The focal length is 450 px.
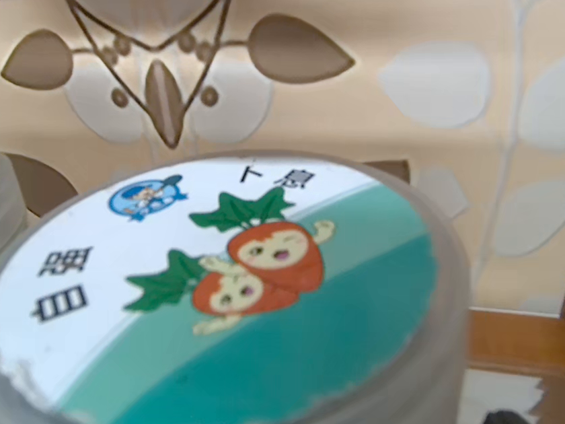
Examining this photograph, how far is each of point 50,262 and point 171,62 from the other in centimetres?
33.3

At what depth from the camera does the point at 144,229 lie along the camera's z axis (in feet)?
0.29

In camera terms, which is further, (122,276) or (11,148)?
(11,148)

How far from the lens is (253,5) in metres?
0.35

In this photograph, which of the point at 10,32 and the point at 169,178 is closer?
the point at 169,178

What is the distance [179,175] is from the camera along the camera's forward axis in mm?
104

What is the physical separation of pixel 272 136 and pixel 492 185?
183mm

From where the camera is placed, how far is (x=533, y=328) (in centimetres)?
17.3

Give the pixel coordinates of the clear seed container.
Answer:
(221, 297)

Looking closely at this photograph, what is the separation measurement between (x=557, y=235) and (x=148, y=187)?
14.82 inches

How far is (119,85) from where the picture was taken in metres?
0.40

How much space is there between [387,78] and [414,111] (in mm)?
33

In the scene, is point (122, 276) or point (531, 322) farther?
point (531, 322)

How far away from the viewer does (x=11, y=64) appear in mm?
409

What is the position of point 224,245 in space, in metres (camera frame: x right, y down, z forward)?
(-0.011, 0.006, 0.082)

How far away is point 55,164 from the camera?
0.45 meters

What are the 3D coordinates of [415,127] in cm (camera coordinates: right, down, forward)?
(10.5, -6.4, 36.9)

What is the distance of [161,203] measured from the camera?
0.09 metres
